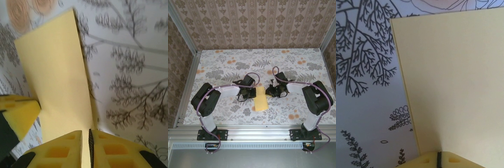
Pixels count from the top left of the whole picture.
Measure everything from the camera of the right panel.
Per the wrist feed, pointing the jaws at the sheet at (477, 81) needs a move up.
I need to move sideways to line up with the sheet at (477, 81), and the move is 0.8 in to the right.
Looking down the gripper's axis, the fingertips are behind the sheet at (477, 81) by 0.7 in.
